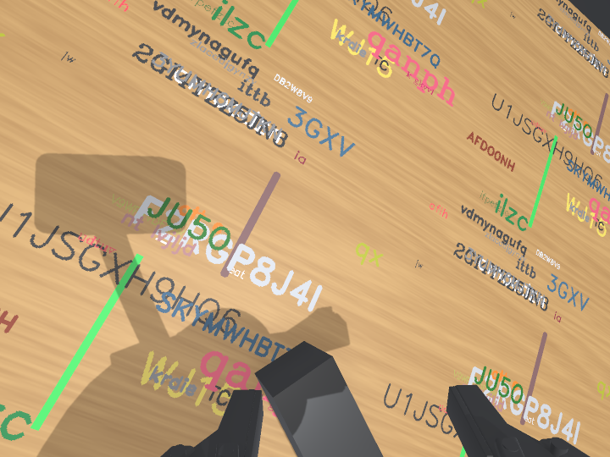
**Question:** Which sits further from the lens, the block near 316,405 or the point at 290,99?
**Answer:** point at 290,99

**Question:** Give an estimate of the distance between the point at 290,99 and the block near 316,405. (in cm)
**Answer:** 20.5

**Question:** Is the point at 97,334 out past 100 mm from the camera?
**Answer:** yes

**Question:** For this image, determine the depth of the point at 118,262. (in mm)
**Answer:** 212

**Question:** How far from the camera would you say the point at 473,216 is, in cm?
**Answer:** 30.7

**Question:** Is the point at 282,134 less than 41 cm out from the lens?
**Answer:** yes

